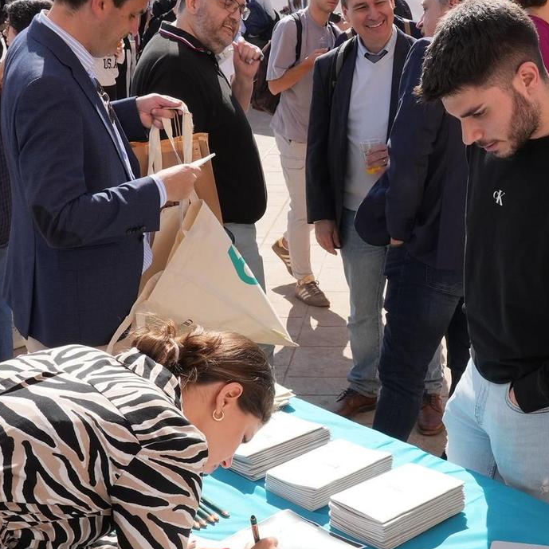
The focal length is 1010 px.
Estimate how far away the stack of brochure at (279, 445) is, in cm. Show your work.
Edges: (232, 470), (318, 423)
Physical span ≈ 22.9 cm
Apparent span = √((318 − 232)² + (470 − 423)²) = 98 px
Distance = focal length × physical span ÷ apparent span = 1010 × 22.9 ÷ 98 = 236.0 cm
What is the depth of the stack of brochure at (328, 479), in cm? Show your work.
Edges: (279, 496), (379, 450)
Physical span ≈ 24.0 cm
Apparent span = √((379 − 279)² + (496 − 450)²) = 110 px
Distance = focal length × physical span ÷ apparent span = 1010 × 24.0 ÷ 110 = 220.4 cm
